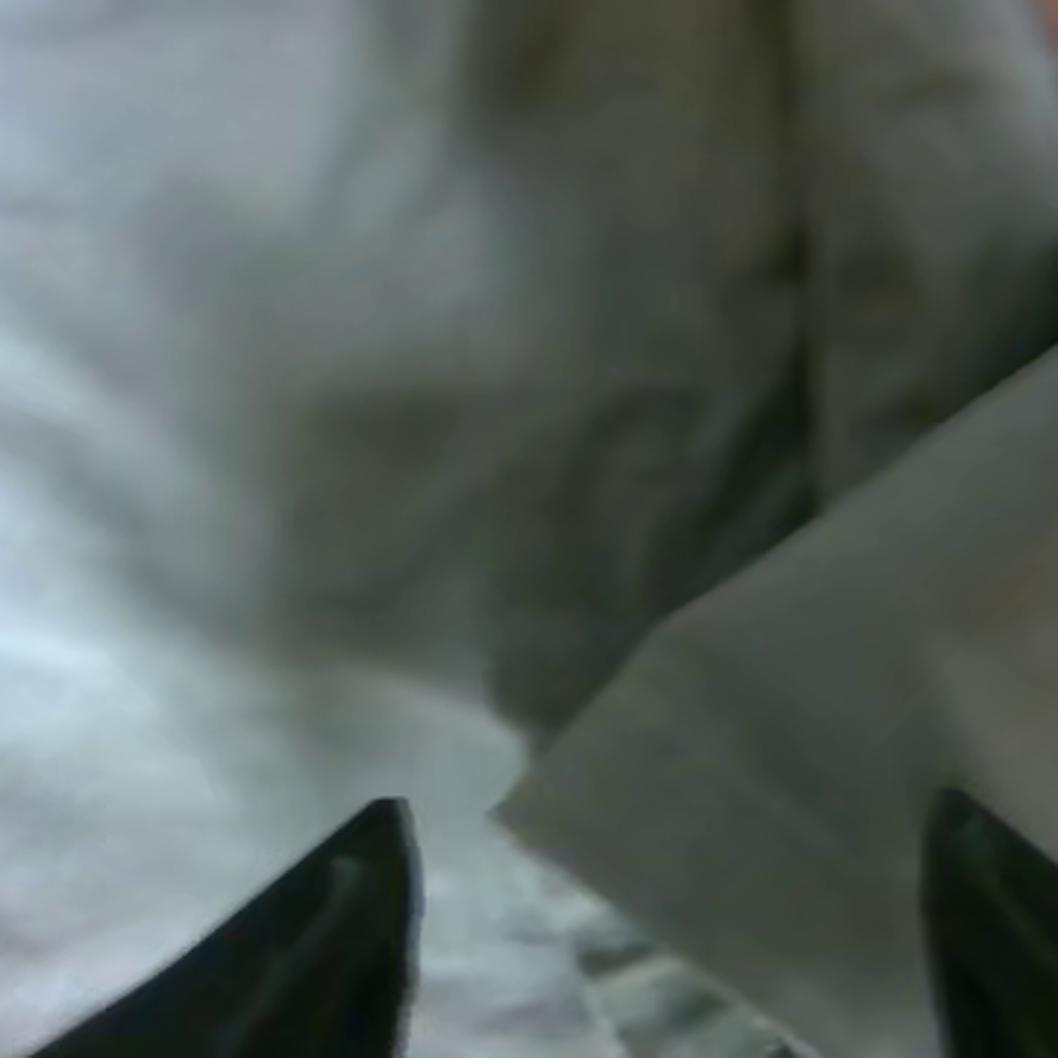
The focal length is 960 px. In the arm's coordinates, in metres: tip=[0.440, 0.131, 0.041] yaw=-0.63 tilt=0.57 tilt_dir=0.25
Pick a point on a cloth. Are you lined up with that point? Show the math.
Cloth: at (430, 392)
Spot straight below the gripper: (587, 808)
Error right in the image ≈ -0.016 m
Error up in the image ≈ 0.053 m
Image right, in the arm's axes = (cos(yaw), sin(yaw)) = (cos(-0.63), sin(-0.63)) = (0.808, -0.589)
Image up, in the arm's axes = (-sin(yaw), cos(yaw)) = (0.589, 0.808)
Move = error right * image right + error up * image up = -0.016 * (0.808, -0.589) + 0.053 * (0.589, 0.808) = (0.018, 0.052) m
Goal = tip + move = (0.440, 0.131) + (0.018, 0.052) = (0.458, 0.183) m
Length of the move = sqrt(0.018^2 + 0.052^2) = 0.055 m
Lined up (within 0.02 m)? 0.055 >= 0.02, so no
